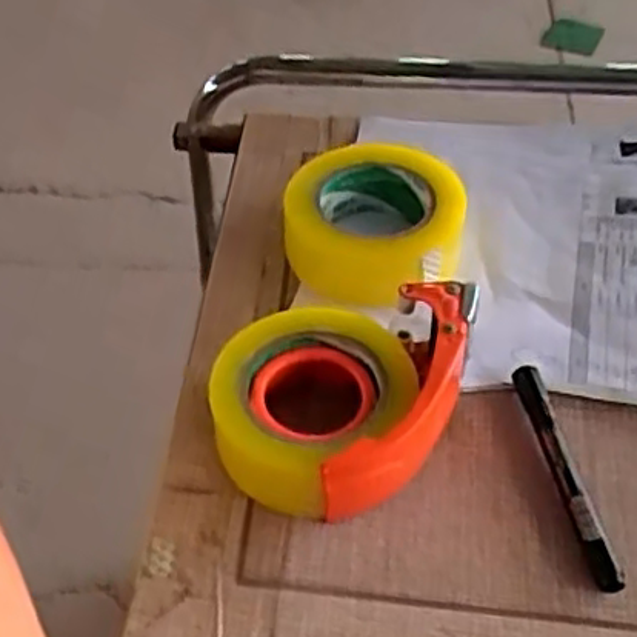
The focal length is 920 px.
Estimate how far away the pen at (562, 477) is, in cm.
51.3
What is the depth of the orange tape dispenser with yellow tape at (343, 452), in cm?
53.4
